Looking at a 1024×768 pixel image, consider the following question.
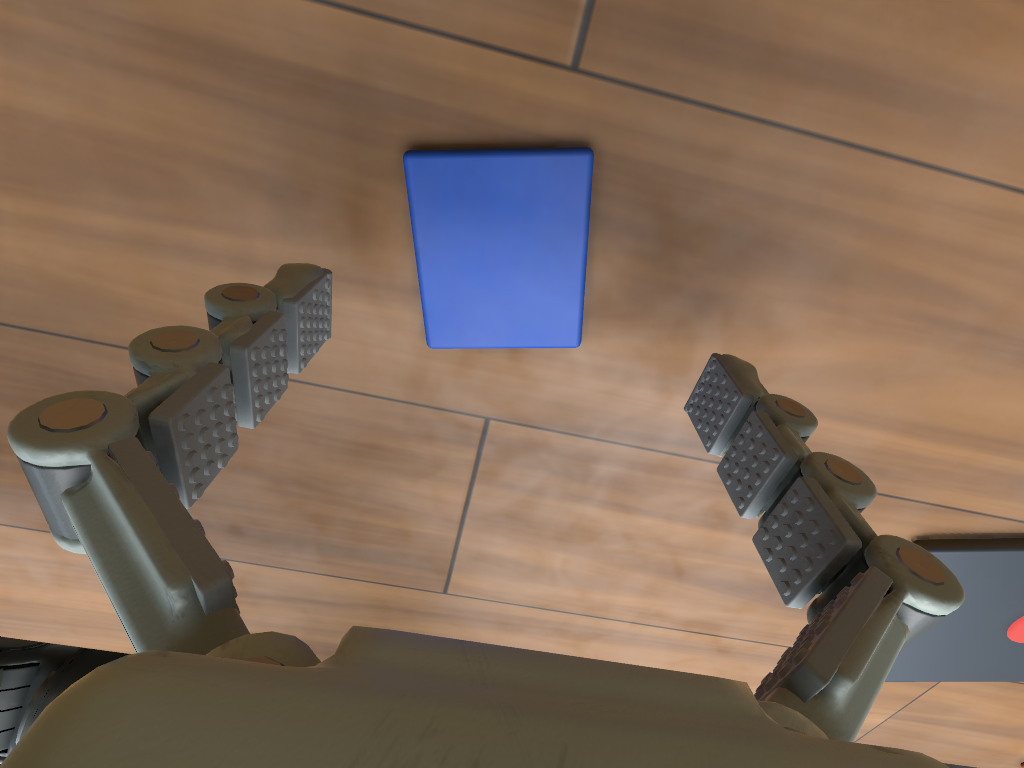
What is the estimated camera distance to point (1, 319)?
7.39 inches

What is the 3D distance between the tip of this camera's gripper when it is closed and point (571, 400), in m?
0.061

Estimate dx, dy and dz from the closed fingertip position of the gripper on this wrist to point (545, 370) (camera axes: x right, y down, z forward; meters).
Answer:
(0.011, 0.007, 0.045)

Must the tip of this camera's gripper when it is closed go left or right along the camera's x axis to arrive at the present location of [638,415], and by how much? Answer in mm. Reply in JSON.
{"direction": "right", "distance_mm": 51}

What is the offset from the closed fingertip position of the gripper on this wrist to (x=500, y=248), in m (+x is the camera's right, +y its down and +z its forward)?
(-0.007, -0.034, 0.014)

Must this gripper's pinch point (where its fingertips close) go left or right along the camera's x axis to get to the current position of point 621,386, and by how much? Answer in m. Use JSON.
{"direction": "right", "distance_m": 0.042}

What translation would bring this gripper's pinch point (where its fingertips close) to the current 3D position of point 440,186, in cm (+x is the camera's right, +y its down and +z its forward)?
(-2.6, -5.0, 0.4)

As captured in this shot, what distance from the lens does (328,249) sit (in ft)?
0.557

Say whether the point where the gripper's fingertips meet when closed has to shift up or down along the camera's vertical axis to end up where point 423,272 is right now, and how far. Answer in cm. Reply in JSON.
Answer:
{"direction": "up", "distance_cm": 2.7}

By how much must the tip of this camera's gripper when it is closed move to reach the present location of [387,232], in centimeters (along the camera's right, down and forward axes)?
(-4.6, -4.0, 1.7)

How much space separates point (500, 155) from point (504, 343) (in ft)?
0.214

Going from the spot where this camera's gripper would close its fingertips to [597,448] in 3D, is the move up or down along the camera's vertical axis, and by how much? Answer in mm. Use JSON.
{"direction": "down", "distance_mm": 42}

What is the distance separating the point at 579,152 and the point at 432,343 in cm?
8.4

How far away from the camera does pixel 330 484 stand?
0.761 ft

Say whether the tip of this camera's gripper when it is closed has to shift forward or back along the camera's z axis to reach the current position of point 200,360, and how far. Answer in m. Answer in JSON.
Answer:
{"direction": "back", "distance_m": 0.059}

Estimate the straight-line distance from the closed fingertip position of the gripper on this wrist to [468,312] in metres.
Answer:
0.036

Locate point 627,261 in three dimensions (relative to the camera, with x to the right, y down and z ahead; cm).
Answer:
(4.1, -4.3, 16.9)

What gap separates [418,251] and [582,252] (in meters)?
0.056

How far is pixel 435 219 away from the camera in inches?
6.23

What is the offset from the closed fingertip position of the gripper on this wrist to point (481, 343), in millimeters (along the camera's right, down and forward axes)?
(-15, -3, 34)
